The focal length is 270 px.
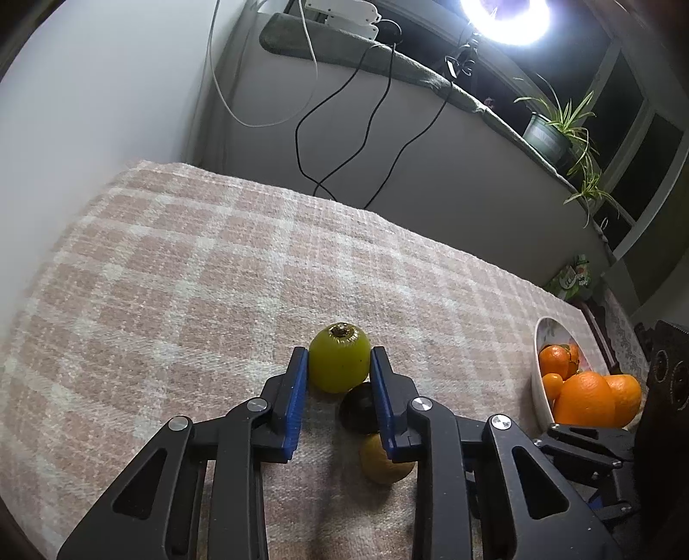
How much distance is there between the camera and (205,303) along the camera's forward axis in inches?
5.06

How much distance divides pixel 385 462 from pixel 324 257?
5.42 inches

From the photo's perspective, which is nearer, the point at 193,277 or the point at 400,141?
the point at 193,277

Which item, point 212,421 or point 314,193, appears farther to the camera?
point 314,193

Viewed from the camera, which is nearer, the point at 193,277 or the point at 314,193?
the point at 193,277

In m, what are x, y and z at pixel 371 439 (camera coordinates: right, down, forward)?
(0.015, 0.070, 0.107)

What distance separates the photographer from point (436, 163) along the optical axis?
1.570 feet

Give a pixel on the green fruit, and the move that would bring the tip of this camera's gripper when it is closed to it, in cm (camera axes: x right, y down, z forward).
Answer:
(339, 363), offset (0.0, -0.2, -1.8)

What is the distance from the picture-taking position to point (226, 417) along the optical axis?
0.233 feet

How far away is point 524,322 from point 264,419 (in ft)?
1.00

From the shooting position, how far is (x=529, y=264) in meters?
0.72

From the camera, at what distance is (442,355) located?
17.2cm

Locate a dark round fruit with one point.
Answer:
(360,408)

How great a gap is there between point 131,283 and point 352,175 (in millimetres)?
455

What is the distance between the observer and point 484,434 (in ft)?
0.21

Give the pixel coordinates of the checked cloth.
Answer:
[180,275]

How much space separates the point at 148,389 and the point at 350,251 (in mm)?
167

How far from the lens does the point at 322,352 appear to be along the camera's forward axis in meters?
0.11

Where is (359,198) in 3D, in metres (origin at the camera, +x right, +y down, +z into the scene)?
(0.043, -0.186, 0.539)

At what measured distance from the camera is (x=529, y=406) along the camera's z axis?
0.565 ft
